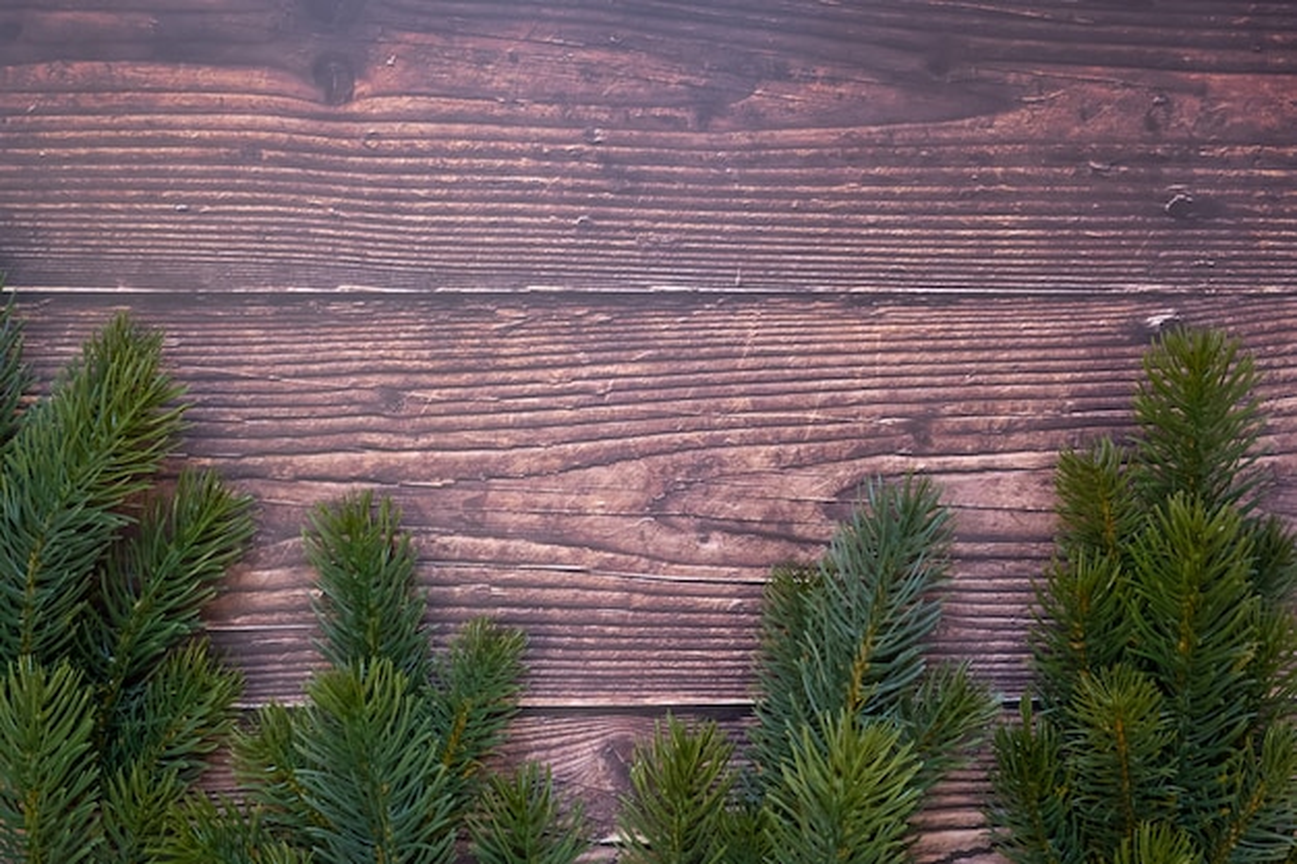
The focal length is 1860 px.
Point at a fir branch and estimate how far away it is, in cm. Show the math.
Location: (1198, 643)
Opposite edges: (1182, 494), (1211, 833)
Size in pixels = sqrt((1211 - 1182)^2 + (833 - 494)^2) = 340 px
Actual size ≈ 10.7 cm
Distance = focal length * actual size / size in pixels = 1860 * 10.7 / 340 = 58.5 cm
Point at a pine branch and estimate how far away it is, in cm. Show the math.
Location: (852, 618)
Opposite edges: (759, 765), (935, 492)
Size in pixels = sqrt((935 - 759)^2 + (765 - 492)^2) = 325 px
Actual size ≈ 10.8 cm
Distance = focal length * actual size / size in pixels = 1860 * 10.8 / 325 = 61.8 cm
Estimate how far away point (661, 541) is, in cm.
64.8
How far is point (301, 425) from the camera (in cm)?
64.7
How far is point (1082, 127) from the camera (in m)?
0.655
